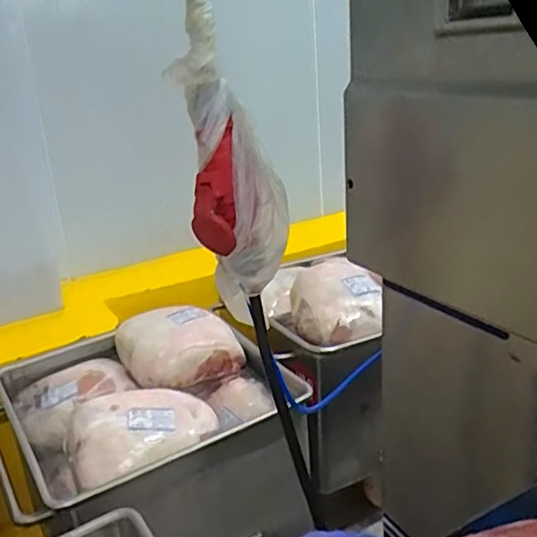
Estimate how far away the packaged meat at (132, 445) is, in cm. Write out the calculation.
Opposite edges: (72, 471), (213, 410)
Actual size ≈ 35.2 cm
Apparent size = sqrt((213 - 72)^2 + (471 - 410)^2) = 154 px
Focal length ≈ 600 px
Distance from the camera = focal length * actual size / apparent size = 600 * 35.2 / 154 = 137.1 cm
